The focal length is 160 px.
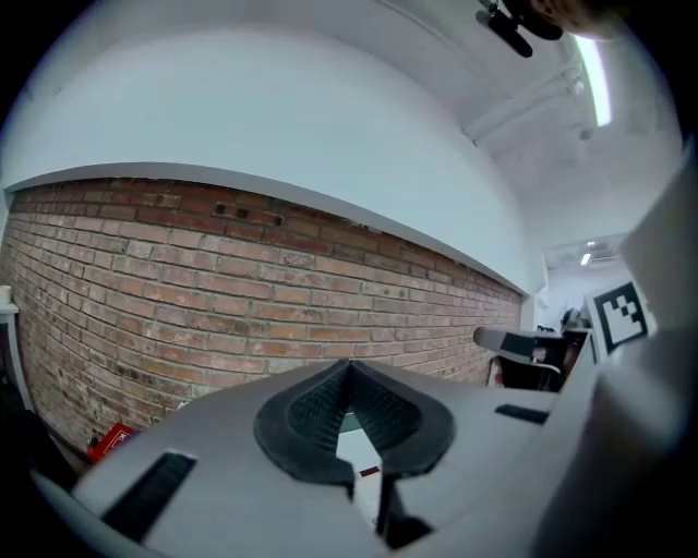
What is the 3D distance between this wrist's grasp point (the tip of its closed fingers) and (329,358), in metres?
0.49

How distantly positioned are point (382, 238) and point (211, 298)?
2.166ft

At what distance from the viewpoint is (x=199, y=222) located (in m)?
0.40

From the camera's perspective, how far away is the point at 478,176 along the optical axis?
0.95m

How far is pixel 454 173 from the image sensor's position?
76.5 centimetres

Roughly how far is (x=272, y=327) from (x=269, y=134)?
59.7cm

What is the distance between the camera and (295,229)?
53.3 centimetres

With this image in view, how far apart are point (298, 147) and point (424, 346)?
3.169 ft

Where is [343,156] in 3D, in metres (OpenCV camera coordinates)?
(-0.018, -0.409, 0.467)

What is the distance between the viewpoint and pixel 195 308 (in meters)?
0.38

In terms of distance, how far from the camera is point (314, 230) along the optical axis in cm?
56.1

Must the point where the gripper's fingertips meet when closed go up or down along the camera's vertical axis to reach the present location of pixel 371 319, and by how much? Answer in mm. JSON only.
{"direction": "down", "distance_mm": 101}

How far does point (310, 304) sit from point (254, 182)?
410mm

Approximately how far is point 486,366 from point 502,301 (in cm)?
66.8

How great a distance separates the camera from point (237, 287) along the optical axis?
1.458 feet

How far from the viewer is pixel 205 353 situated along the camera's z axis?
0.38m

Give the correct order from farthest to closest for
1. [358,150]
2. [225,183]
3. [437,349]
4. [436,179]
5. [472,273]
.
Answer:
[472,273] → [437,349] → [436,179] → [358,150] → [225,183]

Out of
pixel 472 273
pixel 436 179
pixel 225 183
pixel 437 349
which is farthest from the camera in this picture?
pixel 472 273

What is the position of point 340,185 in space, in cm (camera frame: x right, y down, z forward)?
(-2.4, -28.6, 45.7)

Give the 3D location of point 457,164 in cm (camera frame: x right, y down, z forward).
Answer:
(69.4, -74.6, 80.9)

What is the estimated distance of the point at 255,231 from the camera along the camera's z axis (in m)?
0.48

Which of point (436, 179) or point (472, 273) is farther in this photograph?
point (472, 273)

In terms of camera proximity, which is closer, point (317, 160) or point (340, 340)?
point (317, 160)

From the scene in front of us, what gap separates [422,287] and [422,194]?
1.396 ft

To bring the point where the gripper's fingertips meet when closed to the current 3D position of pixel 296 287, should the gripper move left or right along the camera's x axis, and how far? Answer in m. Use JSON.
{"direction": "left", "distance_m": 0.179}

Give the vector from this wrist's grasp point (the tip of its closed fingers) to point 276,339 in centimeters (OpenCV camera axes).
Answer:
(-23.5, 13.3, 37.0)

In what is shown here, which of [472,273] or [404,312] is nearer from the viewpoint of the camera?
[404,312]
